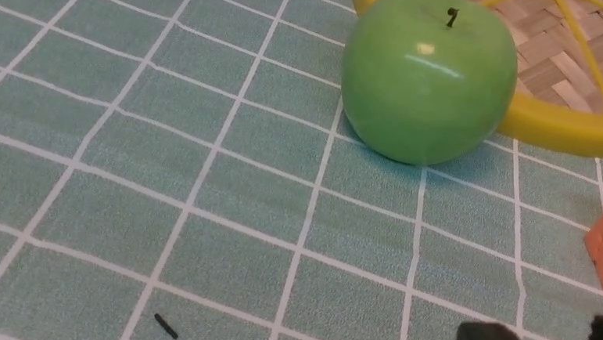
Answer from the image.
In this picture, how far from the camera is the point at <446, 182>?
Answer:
Around 34.1 centimetres.
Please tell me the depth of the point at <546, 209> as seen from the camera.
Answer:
I'd say 35.0 centimetres.
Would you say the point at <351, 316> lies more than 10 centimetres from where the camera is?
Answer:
Yes.
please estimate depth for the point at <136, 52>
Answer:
Depth: 34.0 centimetres.
